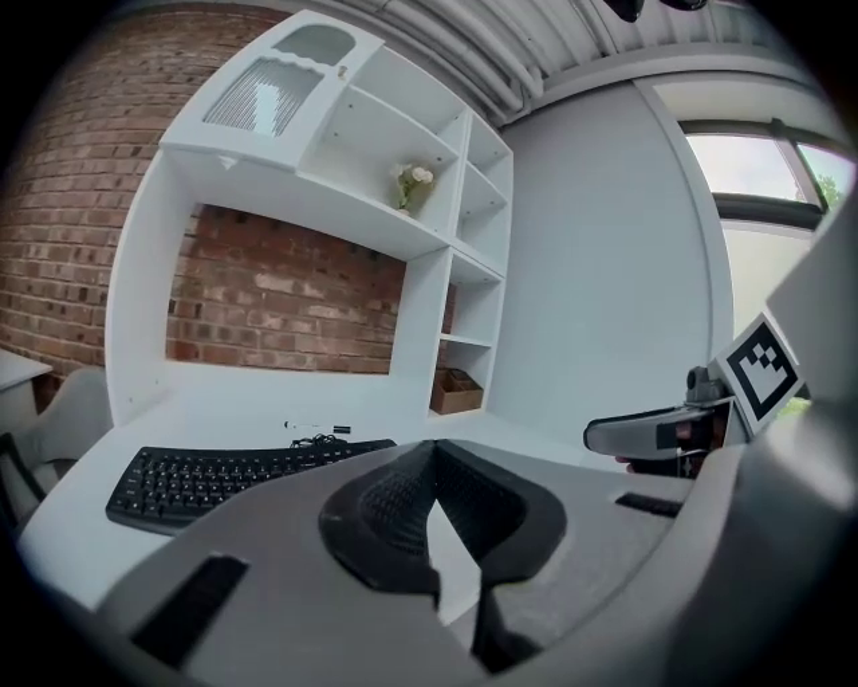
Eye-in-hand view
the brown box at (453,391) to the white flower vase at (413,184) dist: 28 inches
